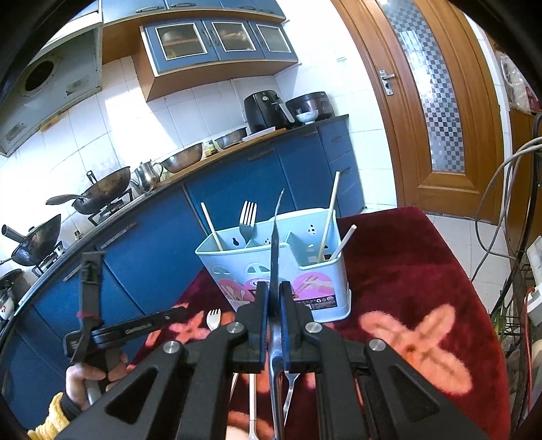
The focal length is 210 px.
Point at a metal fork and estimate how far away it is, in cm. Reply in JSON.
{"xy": [248, 217], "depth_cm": 29.5}
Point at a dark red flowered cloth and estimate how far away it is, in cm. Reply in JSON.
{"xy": [413, 271], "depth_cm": 27.8}
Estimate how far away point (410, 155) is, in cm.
111.5
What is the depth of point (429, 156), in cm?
101.4
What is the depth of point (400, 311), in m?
0.23
